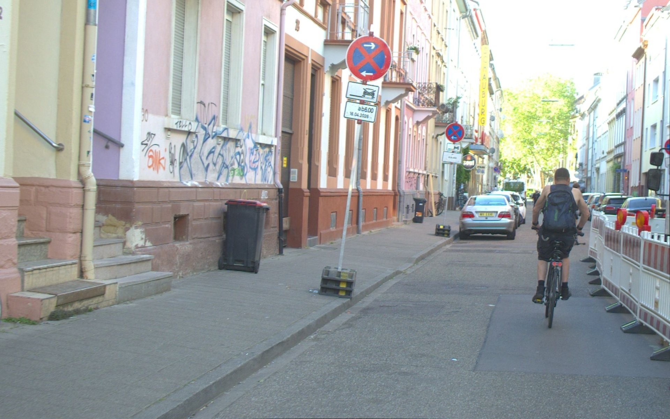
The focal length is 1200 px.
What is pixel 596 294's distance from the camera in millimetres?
17328

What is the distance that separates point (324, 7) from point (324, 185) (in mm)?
3857

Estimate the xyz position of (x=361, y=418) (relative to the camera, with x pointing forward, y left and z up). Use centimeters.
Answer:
(775, -19, -137)

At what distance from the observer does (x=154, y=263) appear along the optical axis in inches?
545

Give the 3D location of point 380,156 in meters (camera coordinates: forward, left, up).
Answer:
(34.44, -1.36, 1.39)

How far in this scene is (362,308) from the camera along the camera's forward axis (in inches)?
585

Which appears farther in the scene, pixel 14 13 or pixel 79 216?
pixel 79 216

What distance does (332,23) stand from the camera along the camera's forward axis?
25.4m

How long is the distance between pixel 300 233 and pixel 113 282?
12.5 metres

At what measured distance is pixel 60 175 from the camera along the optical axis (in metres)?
11.9

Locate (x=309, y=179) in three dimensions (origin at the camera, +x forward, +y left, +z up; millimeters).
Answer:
(24094, 462, 507)

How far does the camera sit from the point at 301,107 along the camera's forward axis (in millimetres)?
23958

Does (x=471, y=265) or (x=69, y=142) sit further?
(x=471, y=265)

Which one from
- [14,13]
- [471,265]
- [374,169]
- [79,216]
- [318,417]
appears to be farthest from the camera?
[374,169]

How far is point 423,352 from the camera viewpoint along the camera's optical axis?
10.8m

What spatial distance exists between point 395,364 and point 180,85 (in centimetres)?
637

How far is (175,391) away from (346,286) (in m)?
7.44

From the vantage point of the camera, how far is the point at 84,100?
11.9 metres

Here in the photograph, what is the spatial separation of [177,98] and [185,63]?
944mm

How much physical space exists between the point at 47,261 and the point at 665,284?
6.26 m

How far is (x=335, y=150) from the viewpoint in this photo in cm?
2685

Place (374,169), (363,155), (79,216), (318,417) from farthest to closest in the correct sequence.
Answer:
(374,169), (363,155), (79,216), (318,417)

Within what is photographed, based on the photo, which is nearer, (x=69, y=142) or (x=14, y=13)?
(x=14, y=13)
